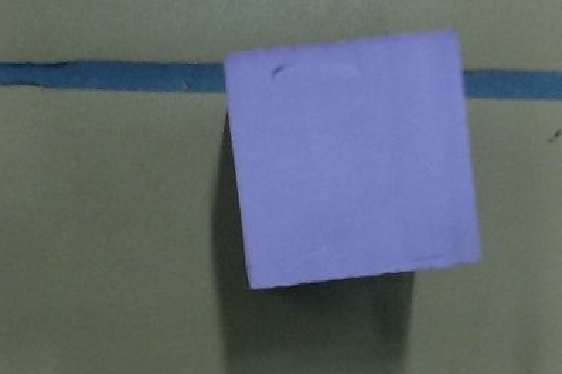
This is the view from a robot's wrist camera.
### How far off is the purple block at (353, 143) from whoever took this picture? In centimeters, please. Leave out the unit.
19.0

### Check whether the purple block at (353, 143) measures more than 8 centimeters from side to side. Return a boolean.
False

